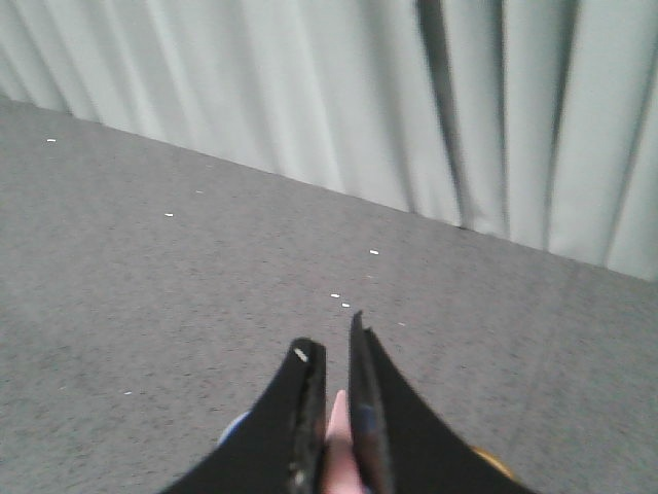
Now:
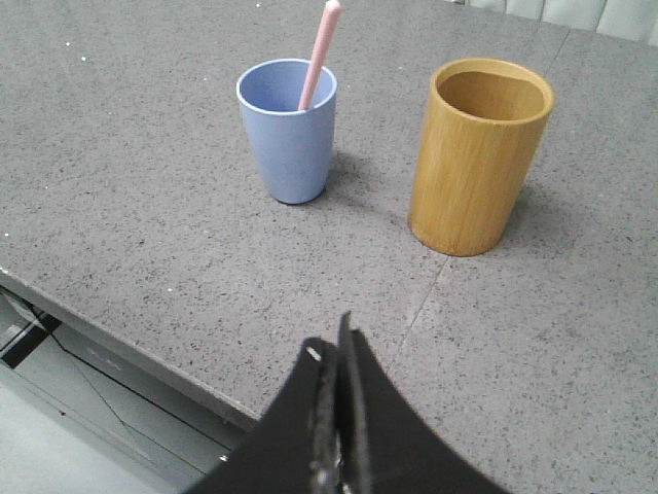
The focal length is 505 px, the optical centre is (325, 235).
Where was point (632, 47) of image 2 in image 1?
[646, 293]
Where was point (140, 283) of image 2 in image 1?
out of view
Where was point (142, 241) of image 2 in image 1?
out of view
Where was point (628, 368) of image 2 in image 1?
out of view
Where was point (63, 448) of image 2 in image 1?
out of view
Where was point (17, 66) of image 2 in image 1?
[40, 325]
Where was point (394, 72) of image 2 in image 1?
[392, 330]
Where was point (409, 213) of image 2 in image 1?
out of view
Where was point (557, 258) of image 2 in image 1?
out of view
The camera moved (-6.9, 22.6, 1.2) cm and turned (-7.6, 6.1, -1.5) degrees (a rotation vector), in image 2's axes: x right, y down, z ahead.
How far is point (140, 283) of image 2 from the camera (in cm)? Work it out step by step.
In image 1: out of view, so can't triangulate
Depth by eye: about 39.9 cm
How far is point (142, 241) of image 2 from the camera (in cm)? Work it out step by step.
In image 1: out of view, so can't triangulate
Depth by eye: about 42.8 cm
